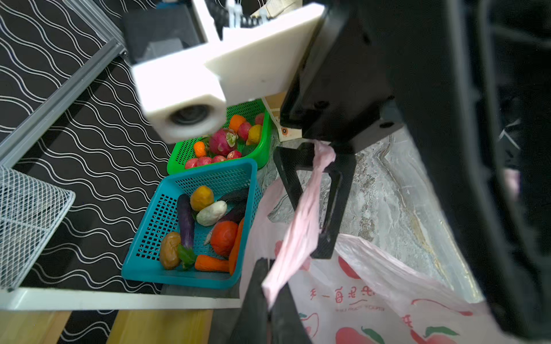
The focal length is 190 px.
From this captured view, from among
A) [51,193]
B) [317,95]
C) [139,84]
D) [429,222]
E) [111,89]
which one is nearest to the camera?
[139,84]

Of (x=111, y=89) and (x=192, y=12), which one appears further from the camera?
(x=111, y=89)

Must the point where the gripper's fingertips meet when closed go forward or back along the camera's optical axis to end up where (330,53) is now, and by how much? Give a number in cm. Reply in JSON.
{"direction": "back", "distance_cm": 2.3}

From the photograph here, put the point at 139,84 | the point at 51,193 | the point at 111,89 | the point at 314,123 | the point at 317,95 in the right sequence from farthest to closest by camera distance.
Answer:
the point at 111,89
the point at 51,193
the point at 314,123
the point at 317,95
the point at 139,84

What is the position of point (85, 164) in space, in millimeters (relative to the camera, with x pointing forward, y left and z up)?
(458, 442, -8)

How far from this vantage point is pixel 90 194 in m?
0.46

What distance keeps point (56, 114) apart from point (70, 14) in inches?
11.12

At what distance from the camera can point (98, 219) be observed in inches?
18.04

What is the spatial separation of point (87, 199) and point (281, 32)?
58.4cm

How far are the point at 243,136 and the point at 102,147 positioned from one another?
374 millimetres

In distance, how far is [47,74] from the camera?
42.8 cm

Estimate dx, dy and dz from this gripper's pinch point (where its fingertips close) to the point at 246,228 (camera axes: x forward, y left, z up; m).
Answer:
(0.285, 0.047, -0.073)

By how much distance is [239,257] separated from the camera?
13.91 inches

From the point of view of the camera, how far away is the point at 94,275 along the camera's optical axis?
43.0 cm

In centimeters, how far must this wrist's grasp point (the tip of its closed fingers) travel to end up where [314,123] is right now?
8.7

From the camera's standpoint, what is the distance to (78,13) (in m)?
0.50

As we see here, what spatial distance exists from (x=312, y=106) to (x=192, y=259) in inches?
20.14

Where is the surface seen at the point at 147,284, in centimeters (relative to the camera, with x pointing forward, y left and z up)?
(51.6, 33.0, -31.1)

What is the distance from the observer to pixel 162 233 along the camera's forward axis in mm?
564

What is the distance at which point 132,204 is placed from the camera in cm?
53.3

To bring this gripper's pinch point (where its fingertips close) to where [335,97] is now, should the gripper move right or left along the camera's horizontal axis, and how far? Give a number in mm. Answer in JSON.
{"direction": "right", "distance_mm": 34}

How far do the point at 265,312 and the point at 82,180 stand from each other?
0.58 meters

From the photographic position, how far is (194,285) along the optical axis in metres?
0.36

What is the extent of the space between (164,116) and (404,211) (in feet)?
1.42

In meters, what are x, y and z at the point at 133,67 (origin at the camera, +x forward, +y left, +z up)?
(0.070, 0.050, 0.032)

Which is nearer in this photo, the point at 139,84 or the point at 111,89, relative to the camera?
the point at 139,84
